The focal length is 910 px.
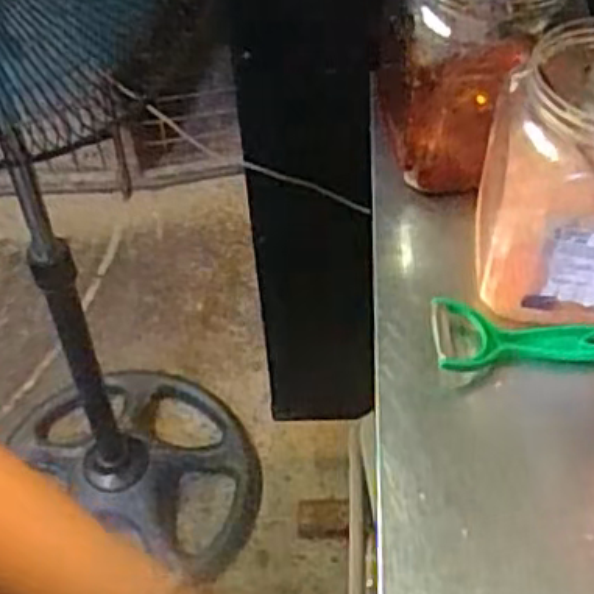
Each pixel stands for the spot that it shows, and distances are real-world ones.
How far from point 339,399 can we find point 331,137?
19.57 inches

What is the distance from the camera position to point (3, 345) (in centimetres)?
155.7

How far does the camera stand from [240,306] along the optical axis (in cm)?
164.1

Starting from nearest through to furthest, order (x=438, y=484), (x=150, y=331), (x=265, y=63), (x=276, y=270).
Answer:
1. (x=438, y=484)
2. (x=265, y=63)
3. (x=276, y=270)
4. (x=150, y=331)

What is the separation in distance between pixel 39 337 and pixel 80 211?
0.315 m

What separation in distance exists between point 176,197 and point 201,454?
0.577 m

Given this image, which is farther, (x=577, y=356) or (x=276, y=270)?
(x=276, y=270)

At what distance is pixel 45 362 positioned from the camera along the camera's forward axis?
1534 mm

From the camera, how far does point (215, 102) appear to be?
169.8 cm

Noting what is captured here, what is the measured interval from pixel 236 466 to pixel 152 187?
0.632 m

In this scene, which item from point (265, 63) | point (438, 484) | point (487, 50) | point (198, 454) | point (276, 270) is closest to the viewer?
point (438, 484)

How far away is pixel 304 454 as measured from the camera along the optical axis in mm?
1473

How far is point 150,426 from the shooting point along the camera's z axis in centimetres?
149.3

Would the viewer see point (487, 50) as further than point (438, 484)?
Yes

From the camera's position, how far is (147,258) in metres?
1.727

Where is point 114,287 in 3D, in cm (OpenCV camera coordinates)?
(-33.4, -1.8, 167.6)

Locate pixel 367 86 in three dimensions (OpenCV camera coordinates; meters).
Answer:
(0.066, -0.198, 0.844)

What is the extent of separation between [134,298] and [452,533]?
1195 millimetres

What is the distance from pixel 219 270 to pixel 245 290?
0.232 ft

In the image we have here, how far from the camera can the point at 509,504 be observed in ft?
1.845

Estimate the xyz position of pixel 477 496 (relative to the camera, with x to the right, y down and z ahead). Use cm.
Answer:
(11.2, 12.3, 56.8)

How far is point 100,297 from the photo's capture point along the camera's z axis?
1656mm
